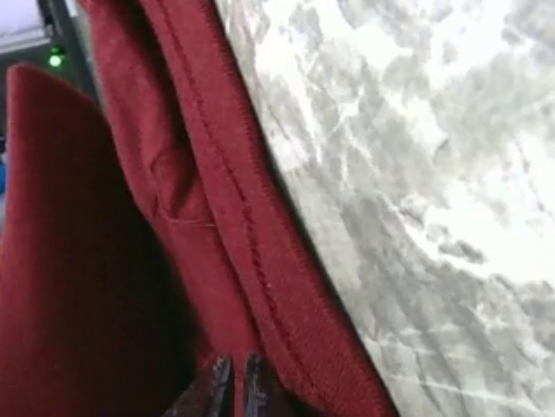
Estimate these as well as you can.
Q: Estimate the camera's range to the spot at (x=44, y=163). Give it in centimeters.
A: It's 19.5 centimeters away.
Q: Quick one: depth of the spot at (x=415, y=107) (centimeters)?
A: Estimated at 6.8 centimeters.
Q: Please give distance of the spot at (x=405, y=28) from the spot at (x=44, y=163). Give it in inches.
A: About 5.9 inches apart.
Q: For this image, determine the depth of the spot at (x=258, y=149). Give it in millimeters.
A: It's 121 millimeters away.
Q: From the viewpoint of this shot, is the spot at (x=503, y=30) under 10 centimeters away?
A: yes
